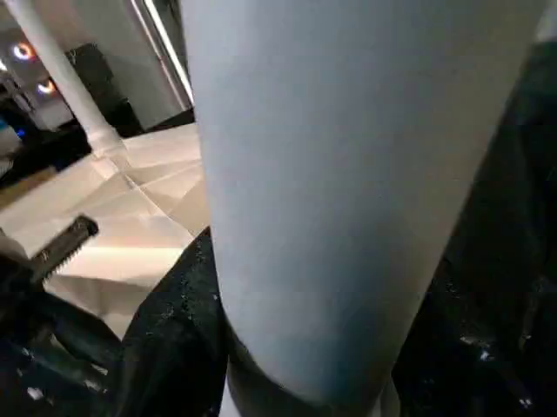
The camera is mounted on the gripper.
the leg at (347, 174)/the spot at (215, 317) farther from lens: the spot at (215, 317)
the spot at (312, 387) vs the spot at (328, 163) nearer: the spot at (328, 163)
depth reading for the spot at (308, 299): 5.8 centimeters
